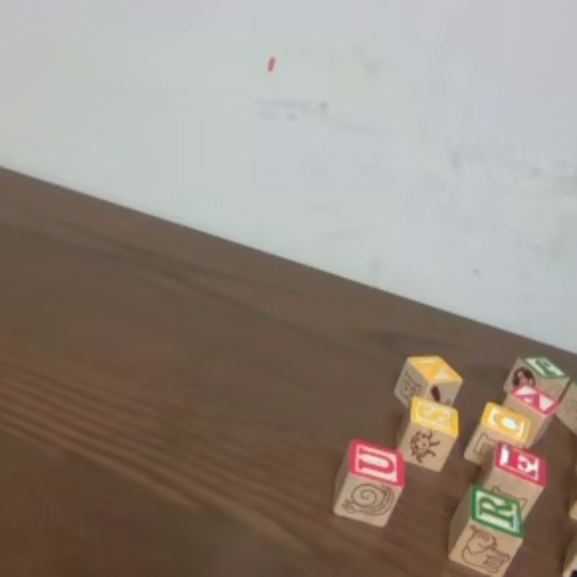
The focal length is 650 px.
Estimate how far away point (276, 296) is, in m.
0.556
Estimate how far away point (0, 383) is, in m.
0.379
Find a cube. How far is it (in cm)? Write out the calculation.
Pixel: (484, 528)
Edges: (470, 568), (501, 495)
Size in the image = √((501 - 470)² + (568 - 495)²) = 79 px
Physical size ≈ 4.1 cm
Distance from the camera = focal length × physical size / size in the image = 650 × 4.1 / 79 = 33.7 cm
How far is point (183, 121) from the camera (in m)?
0.606
